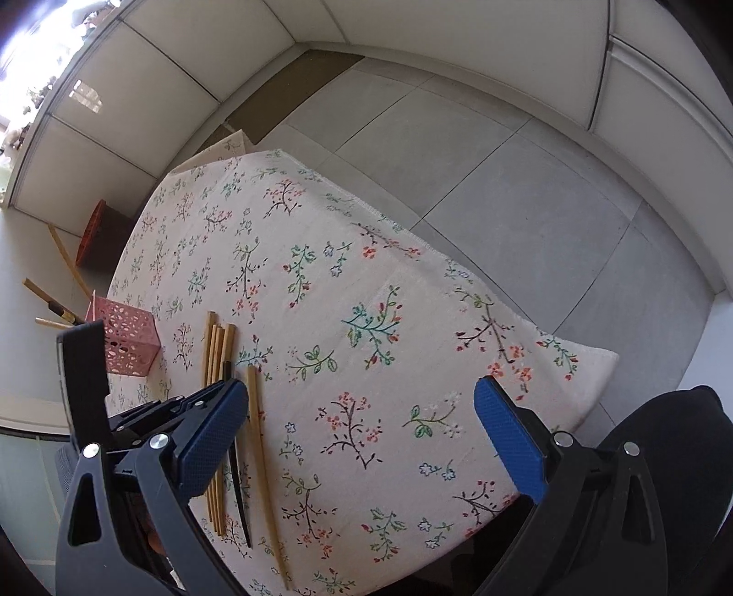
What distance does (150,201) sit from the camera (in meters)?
0.390

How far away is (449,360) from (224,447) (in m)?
0.136

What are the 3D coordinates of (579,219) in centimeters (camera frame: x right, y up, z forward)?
(38.4, 14.7, 37.2)

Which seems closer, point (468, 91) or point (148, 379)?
point (148, 379)

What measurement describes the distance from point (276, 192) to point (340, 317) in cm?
15.3

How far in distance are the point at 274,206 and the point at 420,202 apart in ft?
1.051

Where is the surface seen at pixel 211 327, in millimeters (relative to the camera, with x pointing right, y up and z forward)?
(-150, -24, 255)

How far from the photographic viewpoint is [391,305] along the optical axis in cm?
19.1

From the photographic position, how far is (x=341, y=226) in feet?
0.731

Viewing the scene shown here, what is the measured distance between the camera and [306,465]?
7.49 inches

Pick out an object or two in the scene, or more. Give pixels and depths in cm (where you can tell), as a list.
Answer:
- chopsticks [218, 349]: 24.2 cm
- red-brown bin [99, 232]
- grey tiled floor [504, 174]: 44.1 cm
- holder [128, 342]: 25.4 cm

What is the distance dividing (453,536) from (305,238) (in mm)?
262

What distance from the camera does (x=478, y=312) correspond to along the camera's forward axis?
17.5 centimetres

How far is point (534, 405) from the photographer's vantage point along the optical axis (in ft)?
0.465

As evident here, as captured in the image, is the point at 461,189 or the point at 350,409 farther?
the point at 461,189

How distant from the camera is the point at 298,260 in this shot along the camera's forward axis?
0.233 m

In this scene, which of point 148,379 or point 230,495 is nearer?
point 230,495

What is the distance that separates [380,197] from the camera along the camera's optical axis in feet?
1.747
